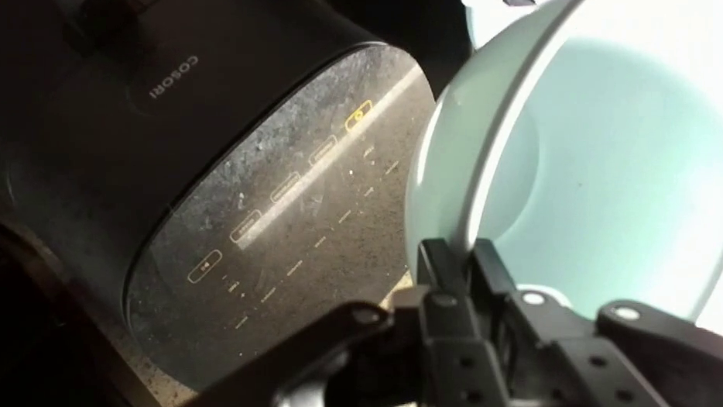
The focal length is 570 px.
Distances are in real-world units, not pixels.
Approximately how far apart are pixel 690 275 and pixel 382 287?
0.939 feet

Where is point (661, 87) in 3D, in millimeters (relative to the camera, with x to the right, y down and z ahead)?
(119, -46, 228)

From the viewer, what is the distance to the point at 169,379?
21.68 inches

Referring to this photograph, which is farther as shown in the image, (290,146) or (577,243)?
(290,146)

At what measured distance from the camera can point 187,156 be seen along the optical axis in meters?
0.298

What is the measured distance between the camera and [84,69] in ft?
1.139

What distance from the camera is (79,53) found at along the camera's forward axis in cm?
35.4

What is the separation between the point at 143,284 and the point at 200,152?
7.5 cm

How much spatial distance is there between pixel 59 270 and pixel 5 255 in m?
0.105

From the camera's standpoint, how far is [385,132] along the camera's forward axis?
387mm

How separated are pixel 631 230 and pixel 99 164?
0.900 feet

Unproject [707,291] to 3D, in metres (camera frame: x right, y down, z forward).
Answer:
(0.149, 0.038, 0.245)

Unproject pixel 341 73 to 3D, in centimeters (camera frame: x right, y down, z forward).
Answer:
(-1.1, -7.4, 32.6)

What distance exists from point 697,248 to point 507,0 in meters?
0.208

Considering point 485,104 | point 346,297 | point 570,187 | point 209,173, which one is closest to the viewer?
point 485,104

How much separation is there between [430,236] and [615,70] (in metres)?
0.110

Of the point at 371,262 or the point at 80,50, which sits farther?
the point at 371,262

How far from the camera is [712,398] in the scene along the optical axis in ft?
0.338

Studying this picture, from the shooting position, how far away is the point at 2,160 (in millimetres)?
355

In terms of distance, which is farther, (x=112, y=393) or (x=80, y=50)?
(x=112, y=393)

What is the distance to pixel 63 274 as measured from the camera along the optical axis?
0.588m

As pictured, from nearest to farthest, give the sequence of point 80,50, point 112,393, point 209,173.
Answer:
1. point 209,173
2. point 80,50
3. point 112,393

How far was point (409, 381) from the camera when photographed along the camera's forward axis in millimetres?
123
